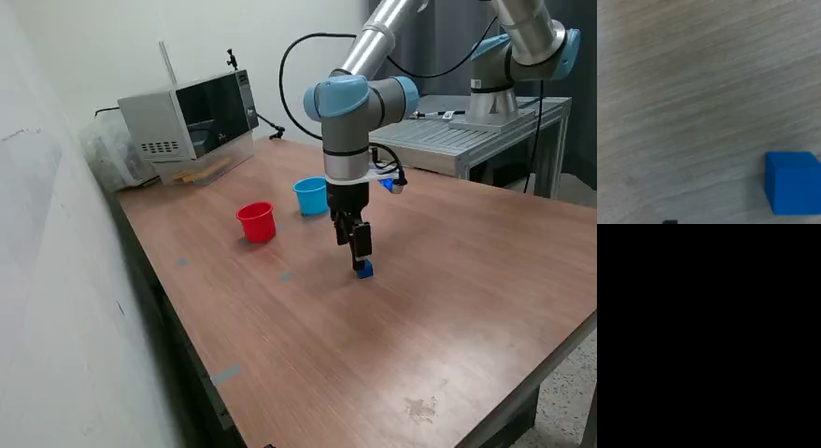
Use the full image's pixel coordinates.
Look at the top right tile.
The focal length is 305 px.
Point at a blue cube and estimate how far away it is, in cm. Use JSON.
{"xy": [795, 184], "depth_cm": 15.5}
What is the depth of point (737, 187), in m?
0.184
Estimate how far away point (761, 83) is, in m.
0.169
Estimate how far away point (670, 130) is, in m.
0.177
